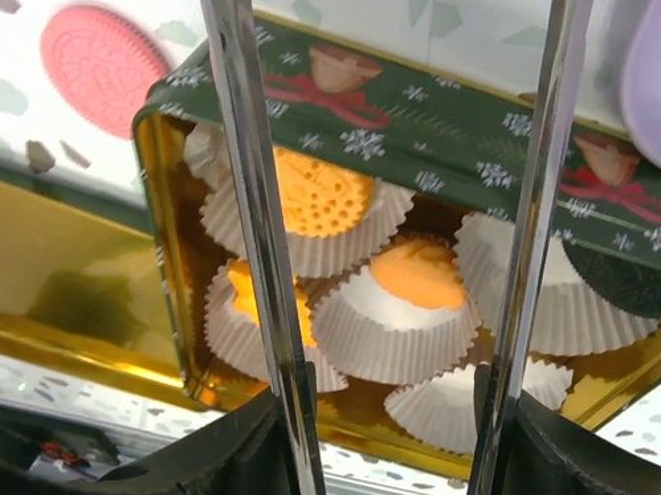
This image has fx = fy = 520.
If the yellow cookie at (417, 271) started tipping sideways toward the pink cookie at (102, 64), which side of the yellow cookie at (417, 271), right or left as the camera sees it, would need a brace?
left
Relative to the pink cookie at (102, 64), is steering to the left a move toward or away from it?
toward
